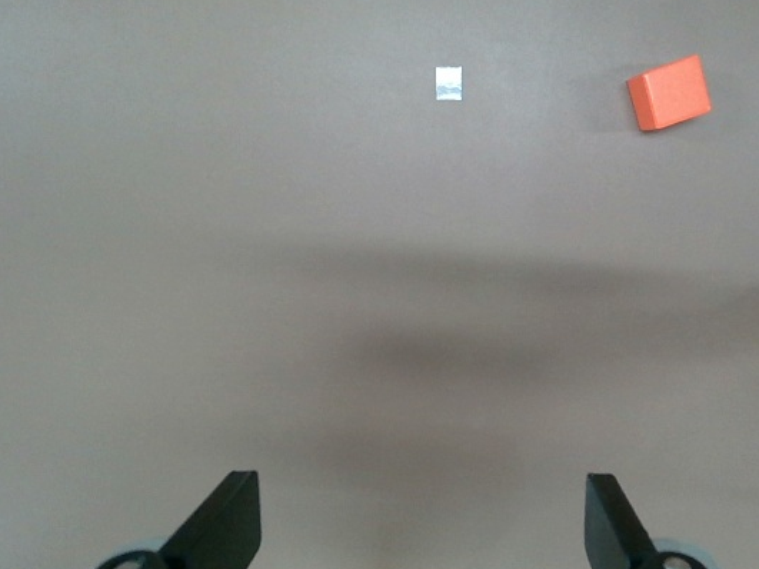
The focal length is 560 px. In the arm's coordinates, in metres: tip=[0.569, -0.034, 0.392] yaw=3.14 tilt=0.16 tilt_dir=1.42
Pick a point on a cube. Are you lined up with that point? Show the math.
Cube: pixel (669, 95)
Spot straight below the gripper: (457, 241)
Offset right in the image ≈ 0.186 m
Offset up in the image ≈ 0.132 m
Image right, in the arm's axes = (cos(yaw), sin(yaw)) = (cos(3.14), sin(3.14)) = (-1.000, 0.002)
Image up, in the arm's axes = (-sin(yaw), cos(yaw)) = (-0.002, -1.000)
Move = offset right × image right + offset up × image up = 0.186 × (-1.000, 0.002) + 0.132 × (-0.002, -1.000) = (-0.186, -0.132) m
Goal = tip + move = (0.569, -0.034) + (-0.186, -0.132) = (0.383, -0.166) m
Distance to move = √((-0.186)² + (-0.132)²) = 0.228 m
Lined up (within 0.02 m)? 0.228 ≥ 0.02, so no
